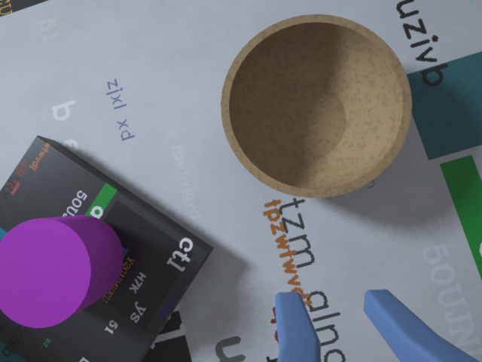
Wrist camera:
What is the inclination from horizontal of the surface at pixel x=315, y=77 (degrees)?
32°
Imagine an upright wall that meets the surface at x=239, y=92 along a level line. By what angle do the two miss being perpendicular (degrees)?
67°
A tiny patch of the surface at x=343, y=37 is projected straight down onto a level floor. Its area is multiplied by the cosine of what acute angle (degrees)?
81°
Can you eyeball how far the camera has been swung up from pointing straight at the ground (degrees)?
6°
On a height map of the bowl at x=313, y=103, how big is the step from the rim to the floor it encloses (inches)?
1.2 inches
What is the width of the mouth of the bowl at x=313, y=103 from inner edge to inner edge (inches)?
3.5 inches
